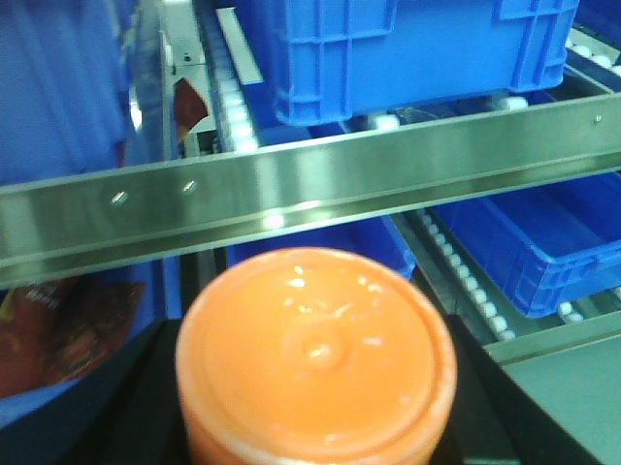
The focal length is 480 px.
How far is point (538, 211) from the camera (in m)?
1.01
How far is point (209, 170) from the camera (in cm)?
41.7
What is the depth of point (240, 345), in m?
0.08
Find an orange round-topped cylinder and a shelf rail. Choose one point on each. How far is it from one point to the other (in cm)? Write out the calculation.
Orange round-topped cylinder: at (315, 339), depth: about 8.5 cm
Shelf rail: at (340, 185), depth: about 45.9 cm
Difference across the image: about 6.0 cm
Depth difference = 45.9 - 8.5 = 37.4 cm
Total distance = sqrt(difference across the image^2 + depth difference^2) = sqrt(6.0^2 + 37.4^2) = 37.9 cm
